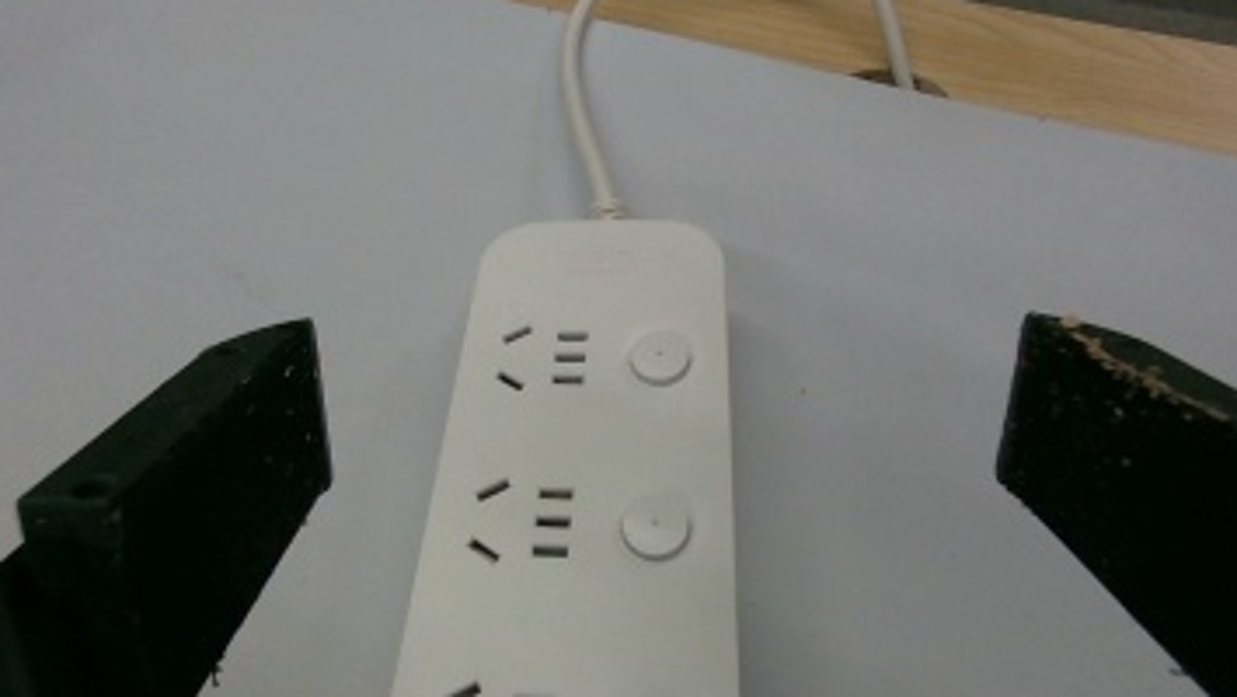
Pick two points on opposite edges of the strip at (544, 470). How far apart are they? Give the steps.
True size ≈ 6.7 cm
Edges: (437, 470), (730, 470)
Size in the image = 730 − 437 = 293 px
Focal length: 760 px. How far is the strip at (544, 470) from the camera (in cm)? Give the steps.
Depth = focal length × true size ÷ size in the image = 760 × 6.7 ÷ 293 = 17.4 cm
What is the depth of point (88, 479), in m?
0.061
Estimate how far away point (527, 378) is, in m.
0.188
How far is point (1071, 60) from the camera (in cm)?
30.8
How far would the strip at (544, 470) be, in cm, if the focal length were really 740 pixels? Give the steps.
Depth = focal length × true size ÷ size in the image = 740 × 6.7 ÷ 293 = 16.9 cm
